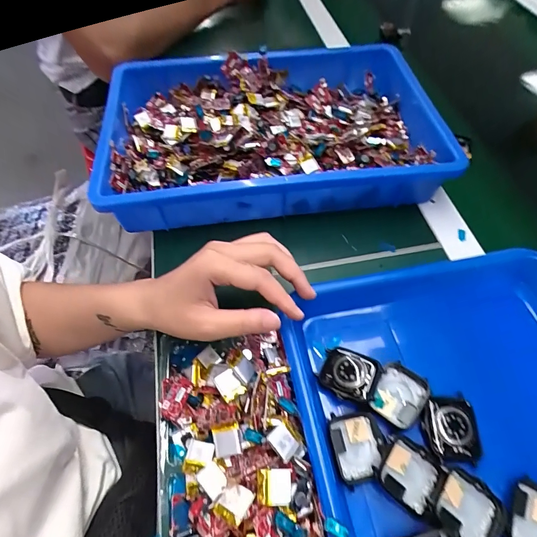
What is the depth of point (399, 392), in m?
0.25
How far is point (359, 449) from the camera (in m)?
0.24
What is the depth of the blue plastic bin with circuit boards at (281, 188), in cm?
40.6
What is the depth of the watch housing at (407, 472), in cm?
23.1
